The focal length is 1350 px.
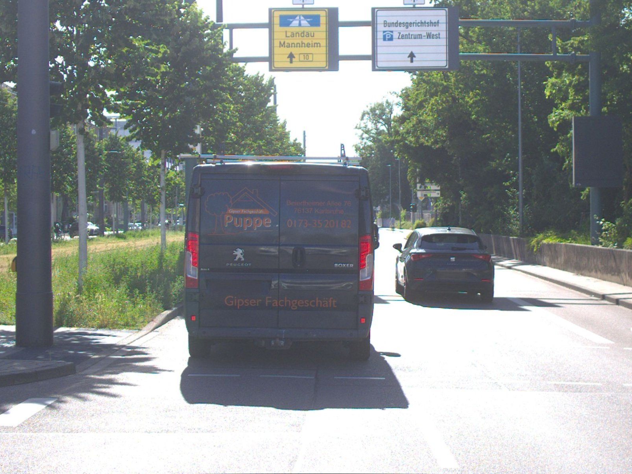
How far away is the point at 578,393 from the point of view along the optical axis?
12629 mm

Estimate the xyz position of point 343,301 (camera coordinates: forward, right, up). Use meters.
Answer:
(13.85, 0.27, -0.66)

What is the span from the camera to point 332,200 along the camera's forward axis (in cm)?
1383

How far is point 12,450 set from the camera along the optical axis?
9.19 meters

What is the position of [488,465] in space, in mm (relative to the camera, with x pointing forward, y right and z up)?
(8685, 1108, -1457)

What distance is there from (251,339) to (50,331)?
3.14 metres

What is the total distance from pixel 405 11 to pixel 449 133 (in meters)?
38.5

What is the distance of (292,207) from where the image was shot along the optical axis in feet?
45.4

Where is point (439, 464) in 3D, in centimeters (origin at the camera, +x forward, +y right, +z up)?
(871, 79, -145)

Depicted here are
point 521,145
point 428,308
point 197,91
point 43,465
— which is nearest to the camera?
point 43,465

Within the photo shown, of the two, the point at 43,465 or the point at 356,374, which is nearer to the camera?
the point at 43,465

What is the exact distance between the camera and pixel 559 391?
1265cm

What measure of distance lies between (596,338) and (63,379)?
349 inches

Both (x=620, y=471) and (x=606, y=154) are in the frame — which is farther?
(x=606, y=154)

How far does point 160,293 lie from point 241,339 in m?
8.63

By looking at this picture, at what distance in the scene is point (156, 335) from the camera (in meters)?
18.0

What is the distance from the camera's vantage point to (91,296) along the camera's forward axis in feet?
64.0

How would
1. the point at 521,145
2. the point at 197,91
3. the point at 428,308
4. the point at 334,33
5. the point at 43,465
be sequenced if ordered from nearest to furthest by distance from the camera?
1. the point at 43,465
2. the point at 428,308
3. the point at 197,91
4. the point at 334,33
5. the point at 521,145

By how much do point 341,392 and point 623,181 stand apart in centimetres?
2567

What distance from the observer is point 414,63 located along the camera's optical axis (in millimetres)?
36426

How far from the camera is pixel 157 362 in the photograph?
14.6 metres

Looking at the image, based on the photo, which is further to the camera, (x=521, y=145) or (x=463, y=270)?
(x=521, y=145)

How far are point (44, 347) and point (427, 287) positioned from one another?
36.9ft
